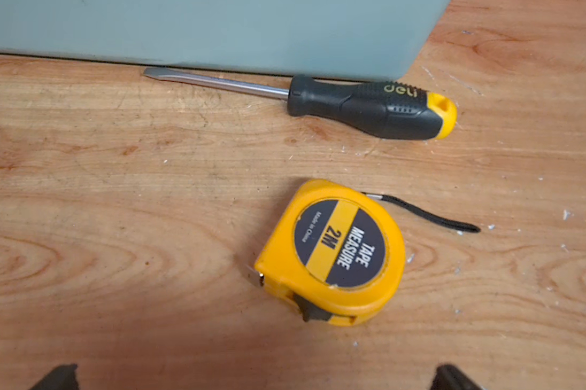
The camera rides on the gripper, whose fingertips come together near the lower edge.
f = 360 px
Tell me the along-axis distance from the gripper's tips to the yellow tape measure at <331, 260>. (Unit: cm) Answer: 6.0 cm ahead.
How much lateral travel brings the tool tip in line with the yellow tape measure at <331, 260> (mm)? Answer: It comes to 36 mm right.
